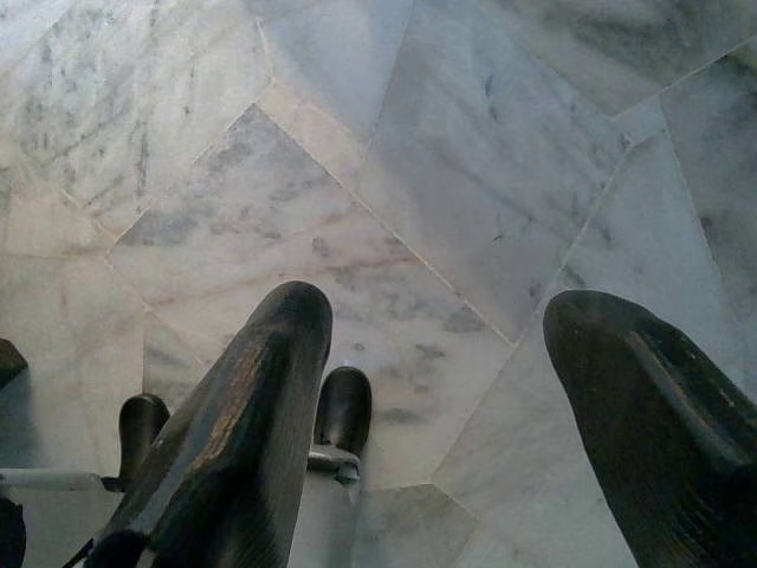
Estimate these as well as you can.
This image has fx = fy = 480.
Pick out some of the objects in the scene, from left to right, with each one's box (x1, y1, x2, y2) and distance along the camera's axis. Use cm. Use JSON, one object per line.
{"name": "black rubber-tipped metal leg", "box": [118, 394, 169, 490], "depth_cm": 63.6}
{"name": "black rubber-tipped metal leg", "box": [313, 367, 371, 456], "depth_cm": 61.5}

